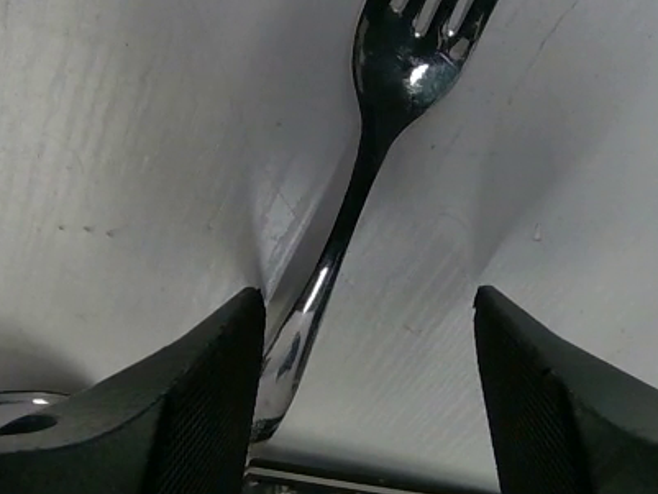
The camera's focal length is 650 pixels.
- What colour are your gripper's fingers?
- Black or dark grey
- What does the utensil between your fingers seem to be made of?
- It seems to be made of shiny, polished metal.
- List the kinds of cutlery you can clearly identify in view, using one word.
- Fork
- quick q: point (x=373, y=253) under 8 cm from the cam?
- No
